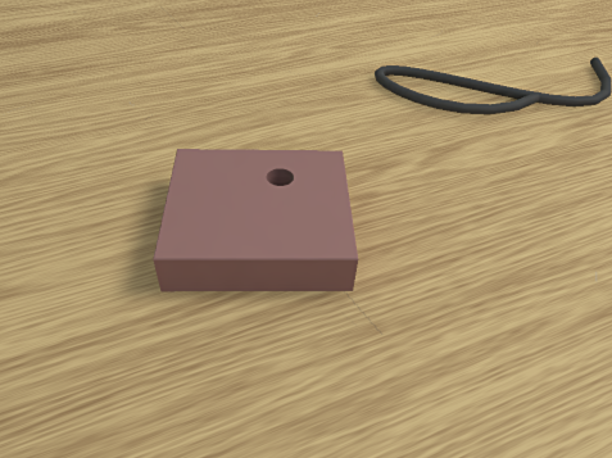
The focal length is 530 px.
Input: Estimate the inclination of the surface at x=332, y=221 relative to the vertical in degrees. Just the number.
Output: 90
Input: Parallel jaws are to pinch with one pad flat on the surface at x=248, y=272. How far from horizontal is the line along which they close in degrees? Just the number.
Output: 0
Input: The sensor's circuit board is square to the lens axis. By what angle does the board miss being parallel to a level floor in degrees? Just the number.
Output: 46
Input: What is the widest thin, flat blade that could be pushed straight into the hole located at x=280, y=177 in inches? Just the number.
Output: 0.6
